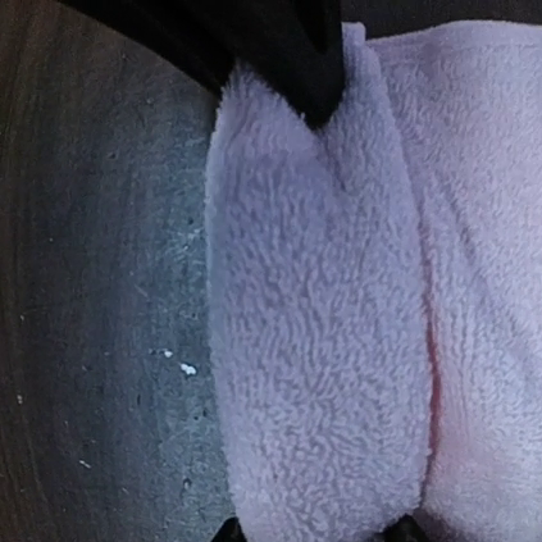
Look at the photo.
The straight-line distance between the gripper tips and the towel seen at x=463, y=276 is seven centimetres.
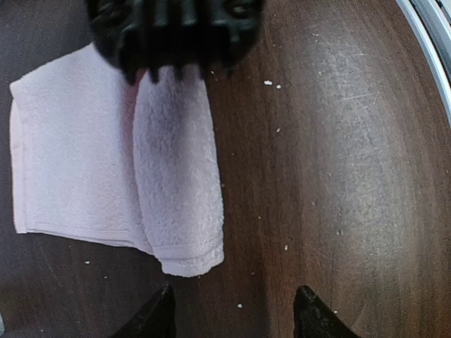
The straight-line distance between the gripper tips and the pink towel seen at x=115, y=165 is twelve centimetres.
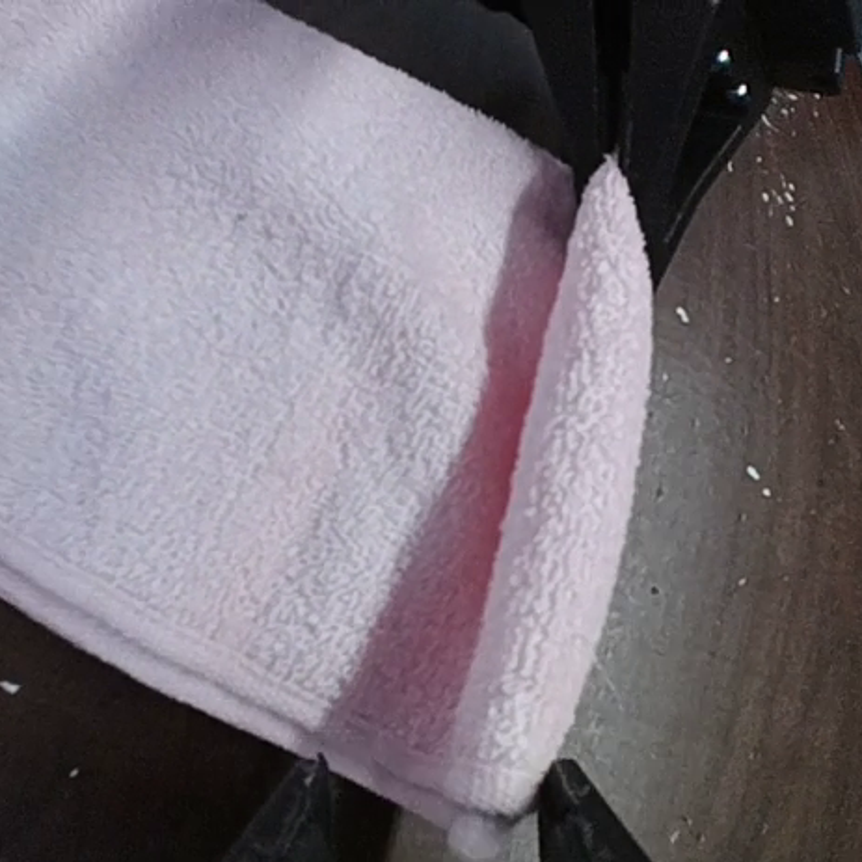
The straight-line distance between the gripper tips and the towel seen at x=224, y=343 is nine centimetres.
